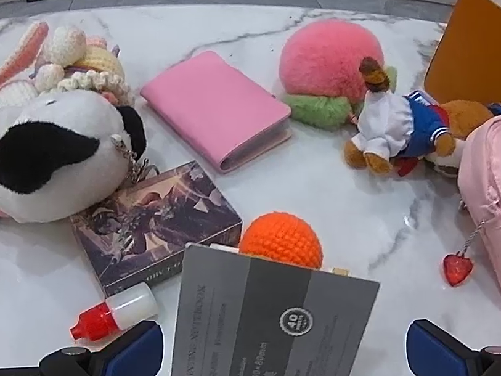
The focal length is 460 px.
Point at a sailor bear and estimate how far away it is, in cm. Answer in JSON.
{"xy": [402, 134], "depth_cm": 30.5}
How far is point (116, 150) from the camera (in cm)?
23.6
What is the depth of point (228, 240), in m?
0.263
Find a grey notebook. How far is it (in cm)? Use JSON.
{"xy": [273, 331], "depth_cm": 19.3}
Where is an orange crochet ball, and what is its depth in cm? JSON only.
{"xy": [280, 240], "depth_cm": 22.0}
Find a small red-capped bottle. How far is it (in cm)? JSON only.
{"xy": [116, 310], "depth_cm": 22.3}
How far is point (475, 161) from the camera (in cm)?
26.9
